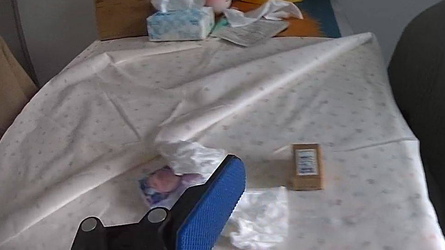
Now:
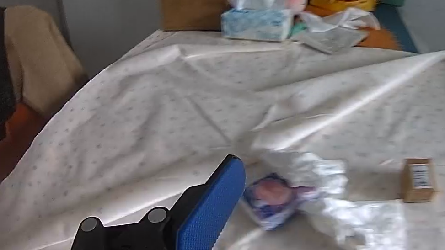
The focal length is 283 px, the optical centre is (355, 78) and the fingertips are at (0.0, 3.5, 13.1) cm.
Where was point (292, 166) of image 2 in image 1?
[176, 154]
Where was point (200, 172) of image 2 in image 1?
[111, 167]
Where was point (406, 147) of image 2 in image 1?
[305, 133]
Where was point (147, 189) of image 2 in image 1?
[72, 185]
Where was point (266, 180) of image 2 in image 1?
[162, 170]
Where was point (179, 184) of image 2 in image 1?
[94, 179]
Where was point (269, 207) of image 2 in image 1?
[158, 195]
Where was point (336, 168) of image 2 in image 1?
[213, 155]
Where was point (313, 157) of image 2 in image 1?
[197, 146]
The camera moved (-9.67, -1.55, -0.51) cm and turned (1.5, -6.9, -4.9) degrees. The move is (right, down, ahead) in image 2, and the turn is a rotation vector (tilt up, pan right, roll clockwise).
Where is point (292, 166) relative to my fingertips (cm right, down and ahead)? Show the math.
Same point in image 1: (176, 154)
Lens distortion: too large to triangulate
Depth: about 25.6 cm
Right of the camera: about -6.0 cm
Down from the camera: about 8.4 cm
Offset = (right, down, depth) - fingertips = (-6.0, 8.4, 25.6) - (0.0, 3.5, 13.1) = (-6.0, 4.9, 12.5) cm
If I closed now, would that point be between the fingertips? no
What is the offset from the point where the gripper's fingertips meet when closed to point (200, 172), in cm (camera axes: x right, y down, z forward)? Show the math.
Same point in image 1: (111, 167)
Lens distortion: too large to triangulate
Depth: about 25.7 cm
Right of the camera: about -16.7 cm
Down from the camera: about 10.2 cm
Offset = (right, down, depth) - fingertips = (-16.7, 10.2, 25.7) - (0.0, 3.5, 13.1) = (-16.7, 6.7, 12.6) cm
If I closed now, would that point be between the fingertips? no
